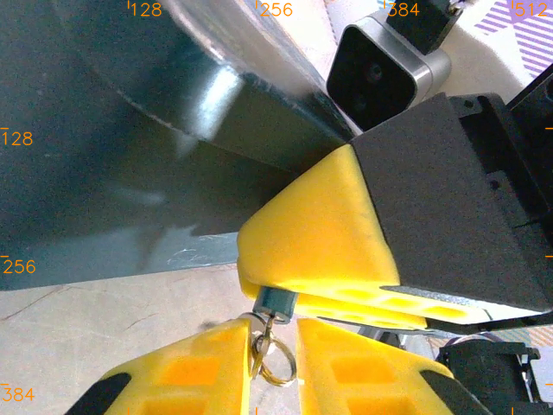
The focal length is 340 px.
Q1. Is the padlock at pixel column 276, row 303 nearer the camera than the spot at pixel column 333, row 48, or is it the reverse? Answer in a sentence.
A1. Comparing the padlock at pixel column 276, row 303 with the spot at pixel column 333, row 48, the nearer to the camera is the padlock at pixel column 276, row 303.

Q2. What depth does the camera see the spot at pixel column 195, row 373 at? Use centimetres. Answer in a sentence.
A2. The spot at pixel column 195, row 373 lies at roughly 7.3 centimetres from the camera.

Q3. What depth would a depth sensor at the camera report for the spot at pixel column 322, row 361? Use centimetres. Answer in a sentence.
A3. The camera sees the spot at pixel column 322, row 361 at a depth of 6.8 centimetres.

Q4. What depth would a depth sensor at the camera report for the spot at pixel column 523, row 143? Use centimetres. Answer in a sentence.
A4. In camera coordinates, the spot at pixel column 523, row 143 has a depth of 9.6 centimetres.

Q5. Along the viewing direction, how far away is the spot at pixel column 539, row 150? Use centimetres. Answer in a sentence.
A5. Seen from the camera, the spot at pixel column 539, row 150 lies at a depth of 9.4 centimetres.

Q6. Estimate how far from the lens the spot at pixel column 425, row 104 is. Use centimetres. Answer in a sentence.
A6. The camera is separated from the spot at pixel column 425, row 104 by 8.6 centimetres.

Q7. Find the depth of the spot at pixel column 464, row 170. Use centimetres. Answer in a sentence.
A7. Seen from the camera, the spot at pixel column 464, row 170 lies at a depth of 7.9 centimetres.

